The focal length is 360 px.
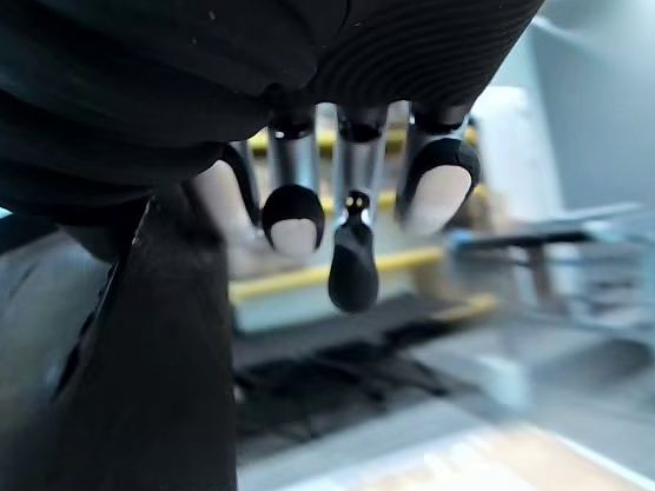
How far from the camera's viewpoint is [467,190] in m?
0.11

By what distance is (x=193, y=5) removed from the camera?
4.3 cm

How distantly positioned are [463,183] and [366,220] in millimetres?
33

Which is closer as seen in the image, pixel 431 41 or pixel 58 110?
pixel 58 110

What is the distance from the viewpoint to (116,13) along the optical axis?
4.0 cm

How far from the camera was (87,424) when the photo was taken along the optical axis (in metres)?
0.06

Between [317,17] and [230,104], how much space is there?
0.02m

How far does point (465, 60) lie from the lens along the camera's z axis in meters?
0.08

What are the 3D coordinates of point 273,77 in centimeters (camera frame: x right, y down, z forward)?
(-0.9, -2.9, 6.2)

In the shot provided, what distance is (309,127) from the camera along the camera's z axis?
113 millimetres

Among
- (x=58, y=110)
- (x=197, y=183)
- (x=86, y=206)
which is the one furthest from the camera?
(x=197, y=183)

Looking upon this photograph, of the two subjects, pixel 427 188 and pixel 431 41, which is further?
pixel 427 188

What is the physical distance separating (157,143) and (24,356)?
0.192 ft

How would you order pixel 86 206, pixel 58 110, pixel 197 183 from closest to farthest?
pixel 58 110, pixel 86 206, pixel 197 183

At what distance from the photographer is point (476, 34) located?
69mm

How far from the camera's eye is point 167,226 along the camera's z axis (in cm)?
9.2

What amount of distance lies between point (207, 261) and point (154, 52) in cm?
6.9

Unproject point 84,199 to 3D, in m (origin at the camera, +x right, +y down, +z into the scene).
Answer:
(-0.046, -0.009, 0.065)

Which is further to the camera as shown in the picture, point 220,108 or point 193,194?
point 193,194

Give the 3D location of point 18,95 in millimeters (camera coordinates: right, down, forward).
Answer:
(-42, -20, 45)

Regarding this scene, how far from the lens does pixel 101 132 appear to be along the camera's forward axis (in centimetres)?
5.3

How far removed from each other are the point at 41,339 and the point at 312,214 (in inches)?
3.05
